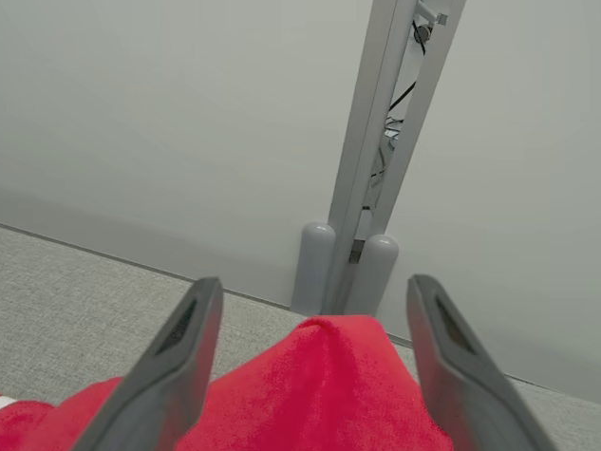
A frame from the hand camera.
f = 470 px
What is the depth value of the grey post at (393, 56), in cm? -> 40.4 centimetres
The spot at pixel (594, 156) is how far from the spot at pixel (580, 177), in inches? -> 0.9 inches
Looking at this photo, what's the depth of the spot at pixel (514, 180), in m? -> 0.440 metres
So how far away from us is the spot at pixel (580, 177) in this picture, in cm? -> 41.8 centimetres
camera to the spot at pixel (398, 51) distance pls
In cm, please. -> 40.1 centimetres
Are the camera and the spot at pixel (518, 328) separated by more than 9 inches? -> yes
